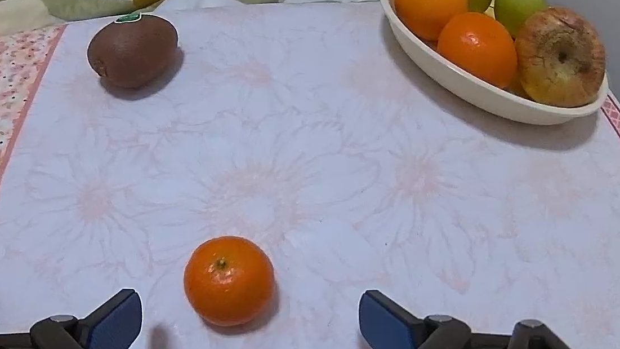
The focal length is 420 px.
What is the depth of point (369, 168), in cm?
22.7
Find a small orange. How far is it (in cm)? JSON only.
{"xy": [229, 281], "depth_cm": 16.1}
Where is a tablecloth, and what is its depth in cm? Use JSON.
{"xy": [298, 166], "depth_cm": 22.9}
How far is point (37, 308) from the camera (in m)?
0.184
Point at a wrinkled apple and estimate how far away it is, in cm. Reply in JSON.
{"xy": [560, 56], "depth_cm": 20.8}
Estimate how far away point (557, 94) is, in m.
0.217
